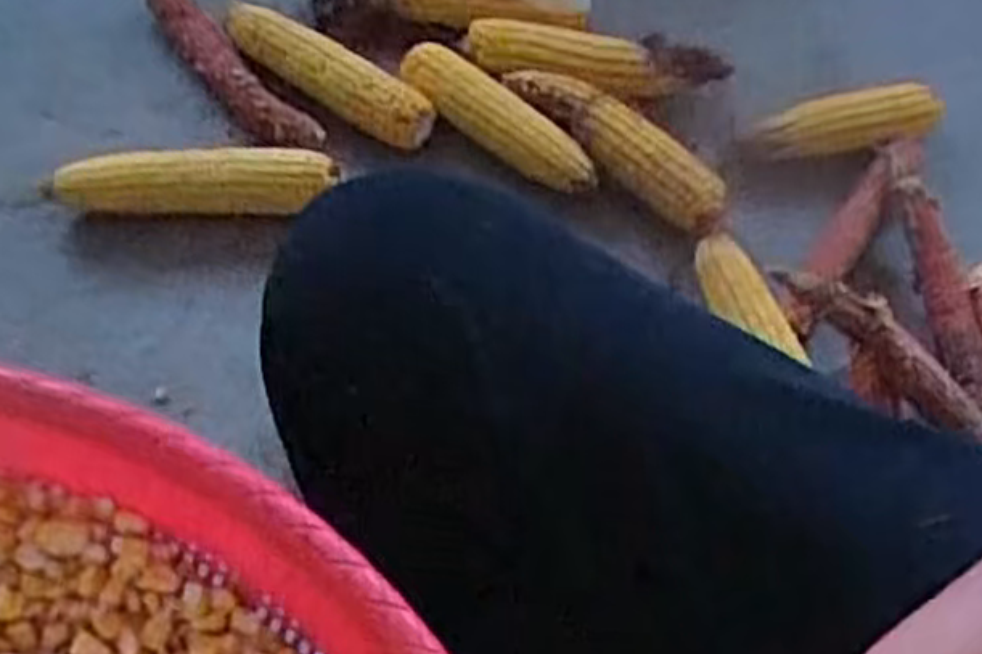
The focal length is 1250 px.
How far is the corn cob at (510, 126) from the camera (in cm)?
98.6
